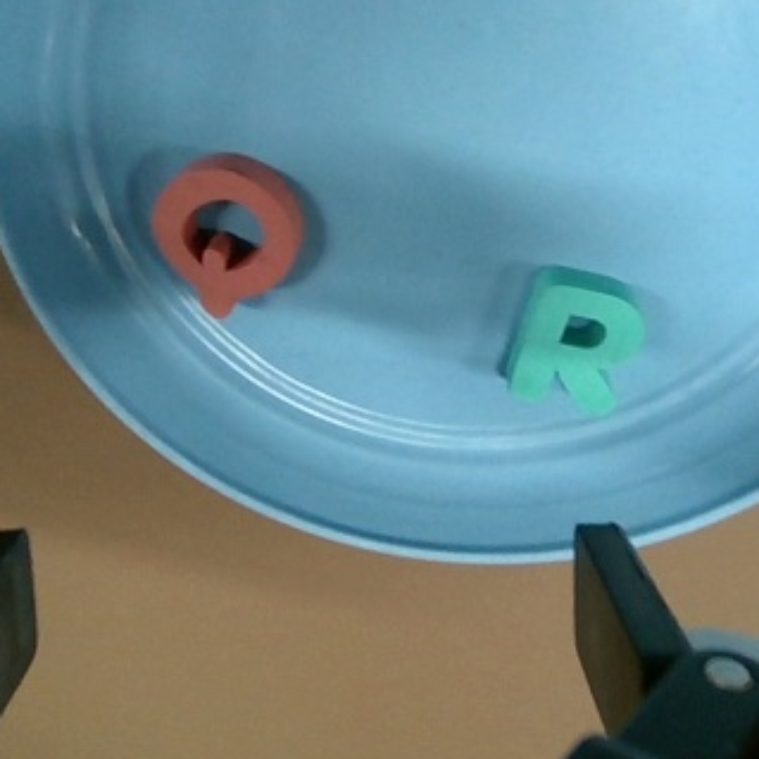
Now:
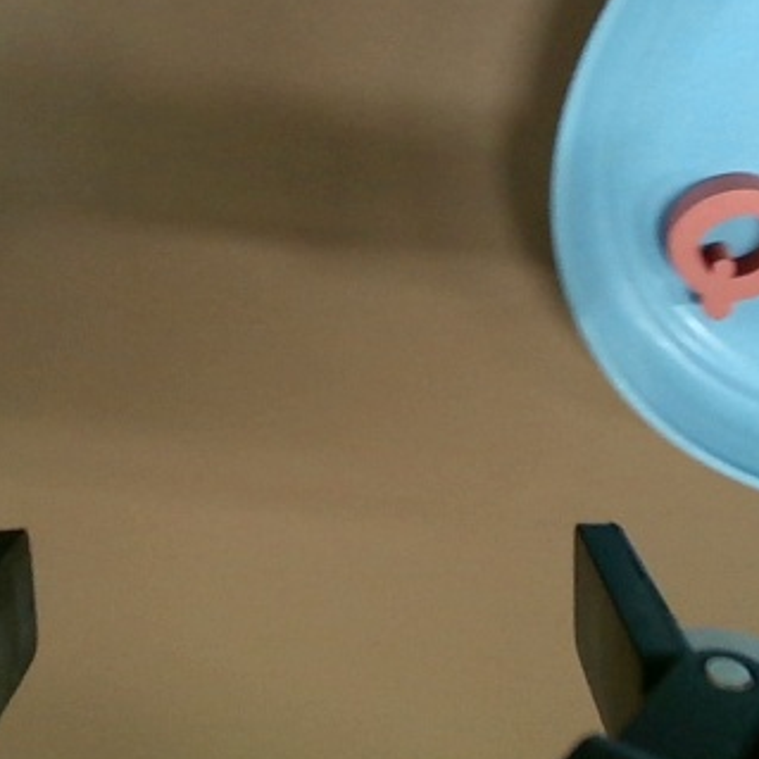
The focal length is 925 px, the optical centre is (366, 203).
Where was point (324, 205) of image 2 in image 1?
out of view
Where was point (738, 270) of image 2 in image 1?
[231, 262]
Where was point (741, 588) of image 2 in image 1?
[313, 624]
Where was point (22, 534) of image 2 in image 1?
on the gripper
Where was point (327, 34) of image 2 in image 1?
out of view
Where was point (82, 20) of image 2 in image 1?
out of view
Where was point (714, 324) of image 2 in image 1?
[222, 322]
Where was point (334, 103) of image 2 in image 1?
out of view
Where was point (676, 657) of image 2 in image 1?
on the gripper
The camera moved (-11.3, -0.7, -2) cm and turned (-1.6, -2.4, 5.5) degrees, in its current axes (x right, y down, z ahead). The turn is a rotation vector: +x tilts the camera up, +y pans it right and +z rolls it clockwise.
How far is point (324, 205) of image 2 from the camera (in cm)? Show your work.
Match in image 1: out of view, so can't triangulate
Depth: about 24.1 cm
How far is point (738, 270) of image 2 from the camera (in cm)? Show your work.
Match in image 1: (231, 262)
Lens distortion: small
Corrected for the turn = (231, 262) rotated by (1.6, 2.4, -5.5) degrees = (275, 247)
Disparity in x = 275 - 738 = -463 px
Pixels from centre = 275 - 366 = -91 px
Depth = (focal length * move right - pixels from centre * move ahead) / disparity = (925 * (-11.3) - (-91) * (-2)) / (-463) = (-10452.5 - 182) / (-463) = -10634.5 / (-463) = 23.0 cm
